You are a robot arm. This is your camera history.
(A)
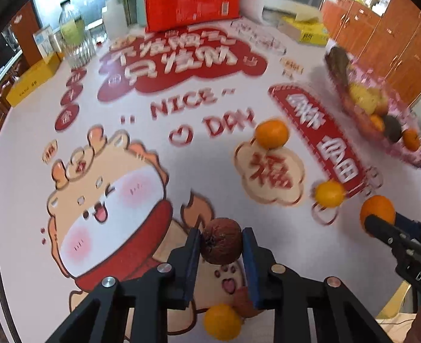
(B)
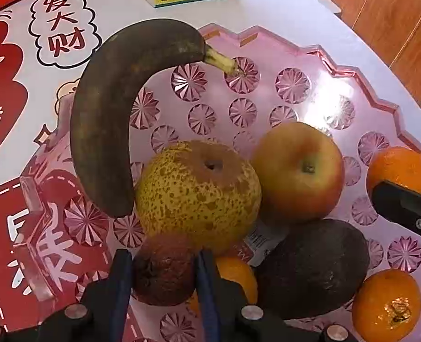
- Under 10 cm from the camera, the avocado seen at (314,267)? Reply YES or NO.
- NO
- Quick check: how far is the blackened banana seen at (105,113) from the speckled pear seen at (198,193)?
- ~6.0 cm
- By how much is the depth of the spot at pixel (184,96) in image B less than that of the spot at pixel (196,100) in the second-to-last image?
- 4.6 cm
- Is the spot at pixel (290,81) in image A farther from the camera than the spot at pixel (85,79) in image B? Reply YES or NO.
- YES
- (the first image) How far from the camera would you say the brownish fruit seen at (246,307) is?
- ~12.1 cm
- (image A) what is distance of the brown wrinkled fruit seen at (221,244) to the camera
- ~10.7 cm
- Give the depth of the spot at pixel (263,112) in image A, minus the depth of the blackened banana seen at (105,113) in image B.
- 11.1 cm
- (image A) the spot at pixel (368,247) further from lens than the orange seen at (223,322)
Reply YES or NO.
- YES
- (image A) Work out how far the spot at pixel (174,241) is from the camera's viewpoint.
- ~16.7 cm
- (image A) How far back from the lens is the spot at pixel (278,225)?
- ~17.7 cm
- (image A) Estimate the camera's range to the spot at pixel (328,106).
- ~26.8 cm
